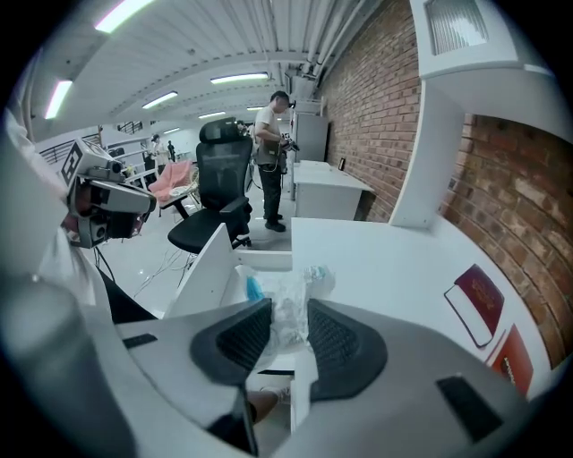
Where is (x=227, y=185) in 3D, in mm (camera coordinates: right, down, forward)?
(-469, -357, 939)

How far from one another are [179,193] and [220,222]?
115.6 centimetres

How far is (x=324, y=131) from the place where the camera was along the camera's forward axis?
6.067 feet

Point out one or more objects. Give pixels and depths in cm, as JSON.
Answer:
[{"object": "person", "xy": [271, 151], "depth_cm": 121.2}, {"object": "drawer", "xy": [254, 262], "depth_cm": 48.7}]

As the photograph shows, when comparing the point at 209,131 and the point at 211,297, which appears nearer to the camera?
the point at 211,297

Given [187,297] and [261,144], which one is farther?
[261,144]

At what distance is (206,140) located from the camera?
2.682ft

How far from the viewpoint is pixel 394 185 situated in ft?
2.360

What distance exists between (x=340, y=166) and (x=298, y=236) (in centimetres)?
156.9

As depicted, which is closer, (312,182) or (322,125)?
(312,182)

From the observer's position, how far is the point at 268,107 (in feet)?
3.299

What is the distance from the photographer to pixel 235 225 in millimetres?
849

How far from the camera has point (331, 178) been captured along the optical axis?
1.067m

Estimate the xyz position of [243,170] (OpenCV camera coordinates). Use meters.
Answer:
(-0.333, -0.445, 0.884)

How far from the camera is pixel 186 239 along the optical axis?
2.379 ft

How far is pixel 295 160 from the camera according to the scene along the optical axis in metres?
2.128

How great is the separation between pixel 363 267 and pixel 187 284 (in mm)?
378

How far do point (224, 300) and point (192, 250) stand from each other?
1.636 ft
